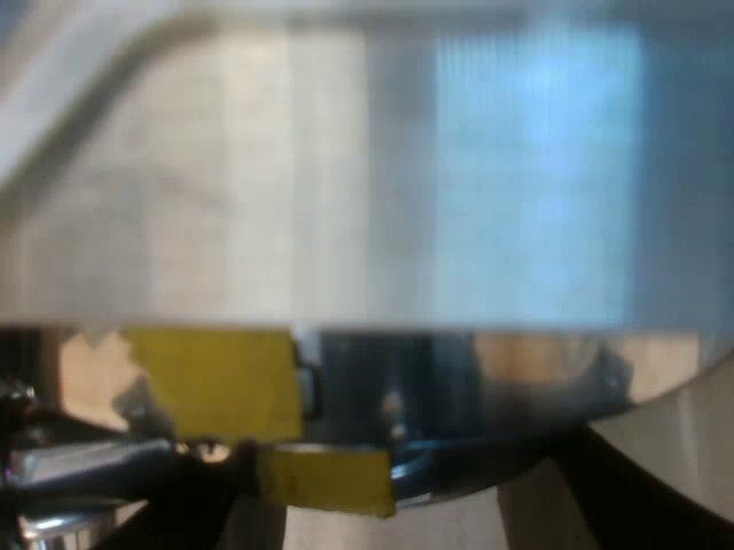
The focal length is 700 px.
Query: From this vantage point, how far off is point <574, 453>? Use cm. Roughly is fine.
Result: 8 cm
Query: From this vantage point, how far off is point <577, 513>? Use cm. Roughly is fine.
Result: 7 cm
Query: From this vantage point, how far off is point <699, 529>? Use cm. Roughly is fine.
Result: 7 cm
